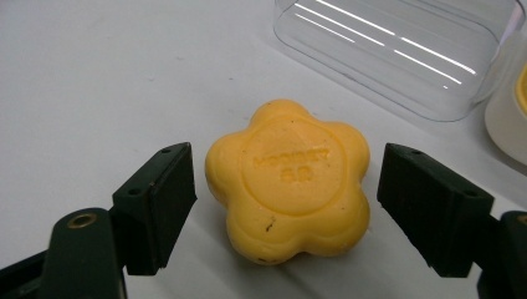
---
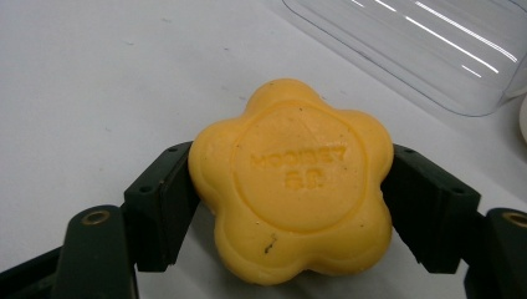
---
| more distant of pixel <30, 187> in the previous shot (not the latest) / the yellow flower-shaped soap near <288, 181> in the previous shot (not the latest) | Pixel <30, 187> in the previous shot (not the latest). |
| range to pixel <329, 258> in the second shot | 7.0 centimetres. |
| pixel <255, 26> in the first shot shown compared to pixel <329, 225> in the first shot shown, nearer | Pixel <329, 225> in the first shot shown. |
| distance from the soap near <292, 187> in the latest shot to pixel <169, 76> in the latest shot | 8.5 centimetres. |
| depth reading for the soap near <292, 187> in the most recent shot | 7.3 centimetres. |
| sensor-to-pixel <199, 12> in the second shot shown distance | 14.2 centimetres. |
